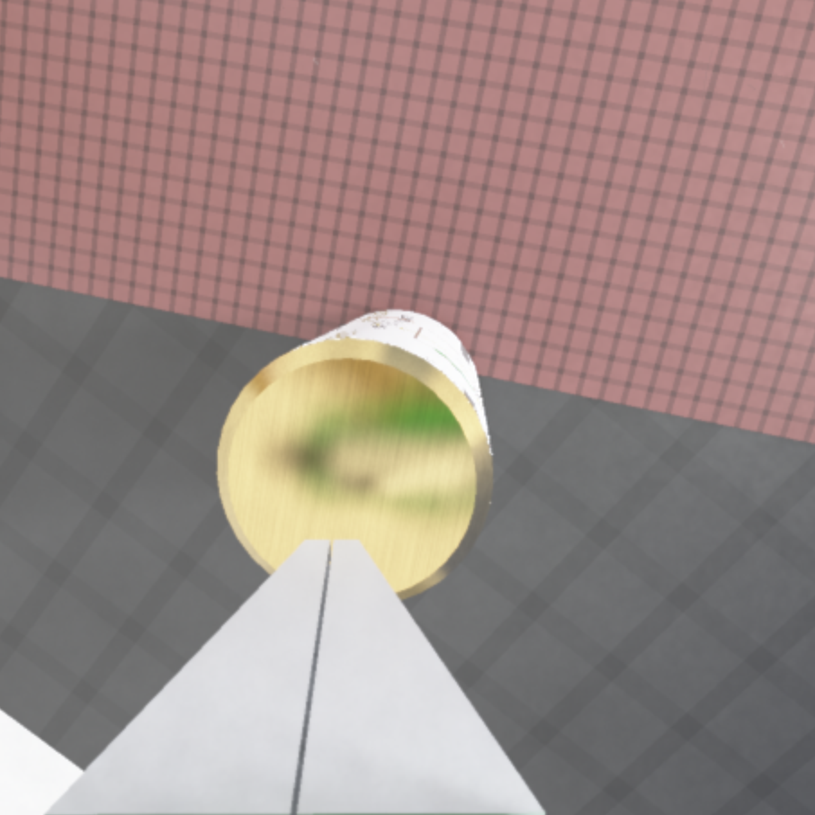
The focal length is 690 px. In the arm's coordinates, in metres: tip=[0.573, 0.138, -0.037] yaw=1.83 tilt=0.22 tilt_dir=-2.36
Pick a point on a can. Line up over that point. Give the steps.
Can: at (362, 450)
Going straight down, the gripper lands at: (348, 511)
Offset right in the image ≈ 0.004 m
Offset up in the image ≈ 0.014 m
Image right, in the arm's axes = (cos(yaw), sin(yaw)) = (cos(1.83), sin(1.83)) = (-0.256, 0.967)
Image up, in the arm's axes = (-sin(yaw), cos(yaw)) = (-0.967, -0.256)
Move = offset right · image right + offset up · image up = 0.004 · (-0.256, 0.967) + 0.014 · (-0.967, -0.256) = (-0.015, 0.000) m
New position = tip + move = (0.573, 0.138) + (-0.015, 0.000) = (0.558, 0.138) m
Length of the move = √((-0.015)² + 0.000²) = 0.015 m
Lined up before moving (within 0.02 m)? 0.015 < 0.02, so yes
